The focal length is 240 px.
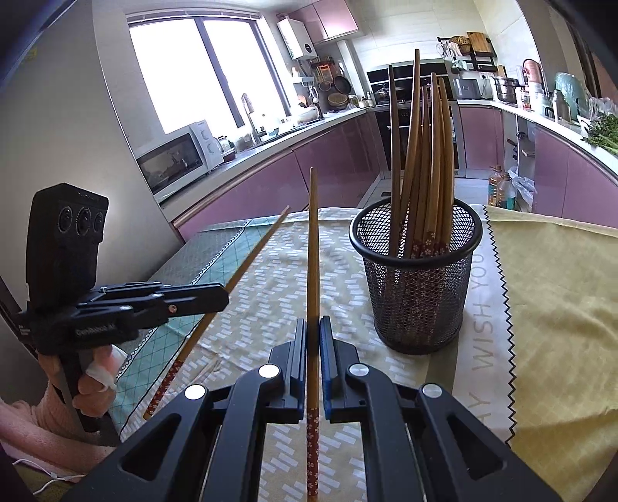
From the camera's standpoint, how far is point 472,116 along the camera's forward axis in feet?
4.61

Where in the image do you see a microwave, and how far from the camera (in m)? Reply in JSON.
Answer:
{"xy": [178, 158], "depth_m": 0.787}

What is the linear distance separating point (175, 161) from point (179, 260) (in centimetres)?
57.9

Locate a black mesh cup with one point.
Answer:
[418, 278]

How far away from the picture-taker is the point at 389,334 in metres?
0.18

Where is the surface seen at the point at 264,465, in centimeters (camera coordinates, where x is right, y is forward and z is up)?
(-3.5, 12.9, -14.8)

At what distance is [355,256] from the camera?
288mm

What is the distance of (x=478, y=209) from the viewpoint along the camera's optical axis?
0.848ft

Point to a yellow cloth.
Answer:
(560, 290)

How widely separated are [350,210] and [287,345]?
0.30m

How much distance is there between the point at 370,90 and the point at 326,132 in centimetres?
148.7

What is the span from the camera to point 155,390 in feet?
0.69

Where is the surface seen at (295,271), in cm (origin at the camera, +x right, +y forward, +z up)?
(-2.0, 30.5, -0.5)

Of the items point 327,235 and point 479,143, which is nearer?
point 327,235

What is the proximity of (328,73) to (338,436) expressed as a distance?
3.00 meters

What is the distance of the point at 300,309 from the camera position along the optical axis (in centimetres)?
25.2

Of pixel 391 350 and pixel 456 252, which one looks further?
pixel 391 350

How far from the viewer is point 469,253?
106 millimetres

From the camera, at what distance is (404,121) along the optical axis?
5.873ft

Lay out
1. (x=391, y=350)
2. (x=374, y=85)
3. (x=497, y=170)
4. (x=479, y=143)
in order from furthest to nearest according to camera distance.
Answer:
(x=374, y=85) → (x=479, y=143) → (x=497, y=170) → (x=391, y=350)
